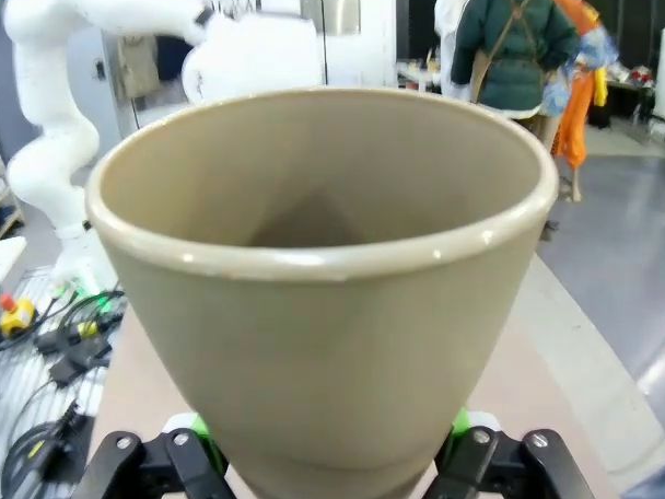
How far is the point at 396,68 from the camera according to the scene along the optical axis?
306.2cm

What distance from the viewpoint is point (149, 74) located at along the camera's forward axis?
324.3cm

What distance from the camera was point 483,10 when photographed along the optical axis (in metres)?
1.405

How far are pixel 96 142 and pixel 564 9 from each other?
1.952 metres

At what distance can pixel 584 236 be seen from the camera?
2.159 meters

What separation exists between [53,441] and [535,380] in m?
0.723

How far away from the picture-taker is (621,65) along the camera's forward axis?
150.84 inches

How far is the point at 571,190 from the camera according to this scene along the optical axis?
2548 mm

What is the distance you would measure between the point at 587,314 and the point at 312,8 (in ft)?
11.138

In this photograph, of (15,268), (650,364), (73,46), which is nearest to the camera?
(15,268)

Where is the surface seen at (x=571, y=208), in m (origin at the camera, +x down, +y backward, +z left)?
(-0.297, -2.436, -1.678)

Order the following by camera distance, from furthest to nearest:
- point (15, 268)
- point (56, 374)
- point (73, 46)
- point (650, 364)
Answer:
point (73, 46)
point (650, 364)
point (15, 268)
point (56, 374)

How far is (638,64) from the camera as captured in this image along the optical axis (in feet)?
12.513

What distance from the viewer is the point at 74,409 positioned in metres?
0.537

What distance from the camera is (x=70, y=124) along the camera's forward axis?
0.649 metres

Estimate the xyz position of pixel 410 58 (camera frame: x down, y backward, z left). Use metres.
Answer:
(-1.996, -3.776, -0.818)

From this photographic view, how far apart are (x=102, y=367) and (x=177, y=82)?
3557 millimetres

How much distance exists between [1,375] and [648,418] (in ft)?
6.870

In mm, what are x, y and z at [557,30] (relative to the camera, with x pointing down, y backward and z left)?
(-1009, -1415, -1028)

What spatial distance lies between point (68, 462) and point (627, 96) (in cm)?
589.9

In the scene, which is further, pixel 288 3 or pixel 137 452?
pixel 288 3

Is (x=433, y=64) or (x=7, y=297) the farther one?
(x=433, y=64)

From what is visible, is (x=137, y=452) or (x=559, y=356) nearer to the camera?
(x=137, y=452)
